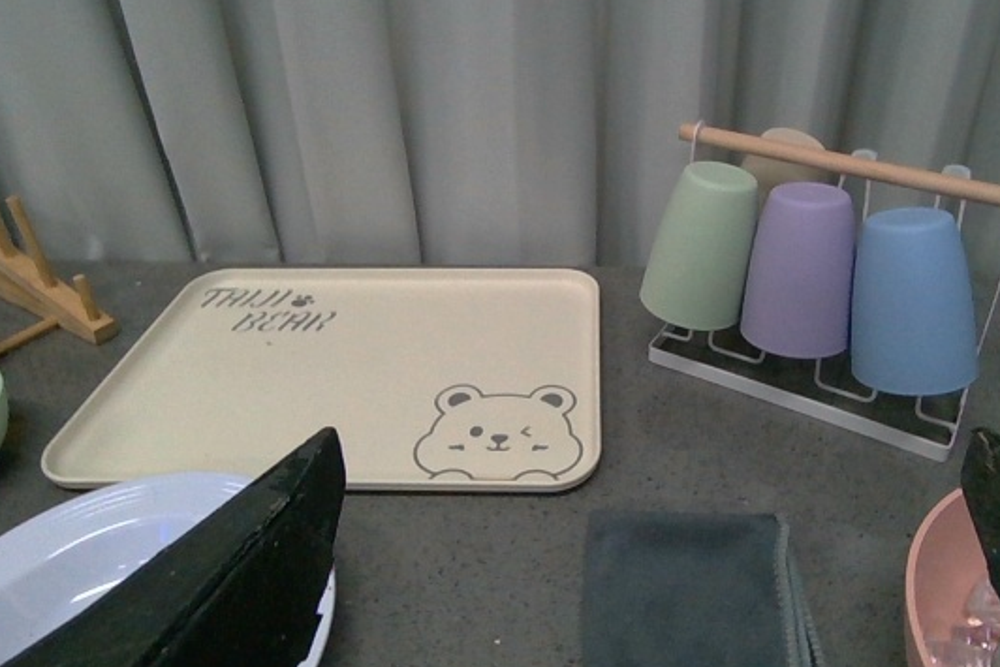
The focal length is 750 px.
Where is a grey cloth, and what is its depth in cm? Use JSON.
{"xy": [698, 611], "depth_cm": 40.2}
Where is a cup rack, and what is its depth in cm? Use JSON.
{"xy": [803, 397], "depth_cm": 55.4}
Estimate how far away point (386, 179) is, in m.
0.70
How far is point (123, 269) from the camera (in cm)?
74.8
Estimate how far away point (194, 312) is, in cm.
68.0
